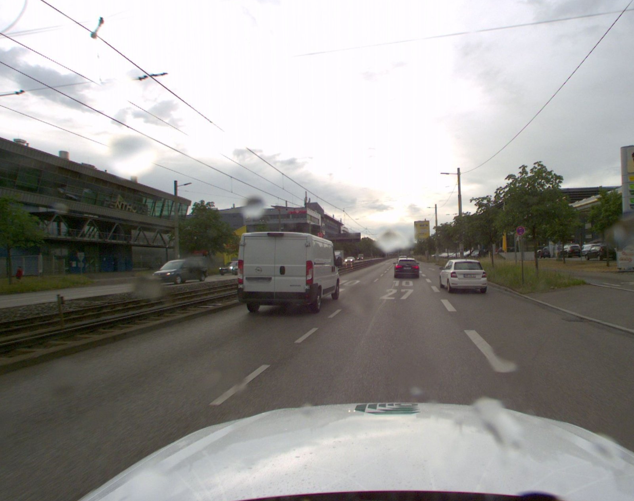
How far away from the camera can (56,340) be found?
970 centimetres

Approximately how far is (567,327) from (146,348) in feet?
27.8

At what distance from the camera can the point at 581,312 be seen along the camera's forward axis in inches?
371

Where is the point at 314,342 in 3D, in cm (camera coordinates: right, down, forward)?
(1, 167, 709)

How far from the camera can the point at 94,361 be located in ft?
21.0

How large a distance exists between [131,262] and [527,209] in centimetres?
7067

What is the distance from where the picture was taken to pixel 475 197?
27023 millimetres

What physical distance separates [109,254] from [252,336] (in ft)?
223

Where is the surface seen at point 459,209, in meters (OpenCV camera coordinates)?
(16.27, -4.61, 41.61)

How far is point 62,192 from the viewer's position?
192 feet

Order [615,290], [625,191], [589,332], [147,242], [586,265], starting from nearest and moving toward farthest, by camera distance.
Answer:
[589,332], [615,290], [625,191], [586,265], [147,242]

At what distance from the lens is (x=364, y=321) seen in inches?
369

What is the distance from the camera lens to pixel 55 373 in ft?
19.1

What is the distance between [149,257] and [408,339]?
85.9m

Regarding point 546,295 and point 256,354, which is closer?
point 256,354

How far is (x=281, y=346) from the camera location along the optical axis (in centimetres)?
695

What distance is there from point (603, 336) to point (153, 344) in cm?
848

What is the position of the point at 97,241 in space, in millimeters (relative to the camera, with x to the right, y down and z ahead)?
(-30140, -1118, 60515)

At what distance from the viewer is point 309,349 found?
21.6 ft

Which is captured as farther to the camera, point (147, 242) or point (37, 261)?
point (147, 242)

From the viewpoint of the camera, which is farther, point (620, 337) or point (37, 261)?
point (37, 261)

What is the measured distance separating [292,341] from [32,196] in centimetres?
5816

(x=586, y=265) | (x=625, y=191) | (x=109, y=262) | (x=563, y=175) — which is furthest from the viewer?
(x=109, y=262)
